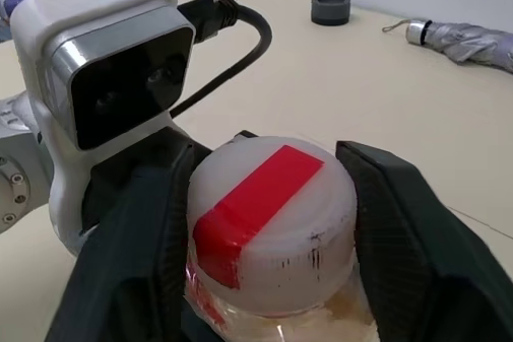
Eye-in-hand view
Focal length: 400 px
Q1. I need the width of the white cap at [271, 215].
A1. 3.5 centimeters or so.

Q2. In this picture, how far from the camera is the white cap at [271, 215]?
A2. Depth: 8.4 centimeters.

